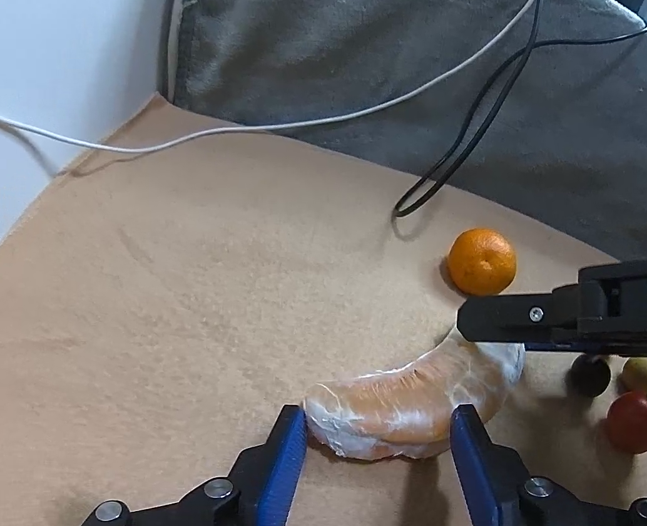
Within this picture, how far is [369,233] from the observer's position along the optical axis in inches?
8.28

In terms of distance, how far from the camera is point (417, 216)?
233 millimetres

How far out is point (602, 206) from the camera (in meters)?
0.246

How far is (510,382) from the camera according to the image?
133mm

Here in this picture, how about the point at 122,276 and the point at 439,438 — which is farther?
the point at 122,276

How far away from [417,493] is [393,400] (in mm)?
36

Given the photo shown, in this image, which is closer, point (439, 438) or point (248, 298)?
point (439, 438)

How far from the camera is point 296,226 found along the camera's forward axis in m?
0.201

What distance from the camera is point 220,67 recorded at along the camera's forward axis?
251 millimetres

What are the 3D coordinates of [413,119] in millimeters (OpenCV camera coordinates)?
(60, -102, 253)

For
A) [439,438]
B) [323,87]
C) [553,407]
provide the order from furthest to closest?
[323,87] > [553,407] > [439,438]

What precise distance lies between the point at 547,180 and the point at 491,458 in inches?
9.44

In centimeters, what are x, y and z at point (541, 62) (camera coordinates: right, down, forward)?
(13.4, -13.7, 19.8)

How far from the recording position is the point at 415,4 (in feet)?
0.652

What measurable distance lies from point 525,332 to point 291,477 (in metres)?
0.091

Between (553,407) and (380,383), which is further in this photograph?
(553,407)

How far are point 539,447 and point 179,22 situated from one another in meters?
0.332

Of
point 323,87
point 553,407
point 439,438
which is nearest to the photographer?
point 439,438

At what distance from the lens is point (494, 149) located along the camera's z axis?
9.76 inches

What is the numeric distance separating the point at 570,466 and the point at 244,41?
31.3 centimetres

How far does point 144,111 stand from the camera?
10.18 inches

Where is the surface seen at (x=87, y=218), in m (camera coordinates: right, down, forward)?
(-0.126, -0.028, 0.178)

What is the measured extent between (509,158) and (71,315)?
28.0 centimetres
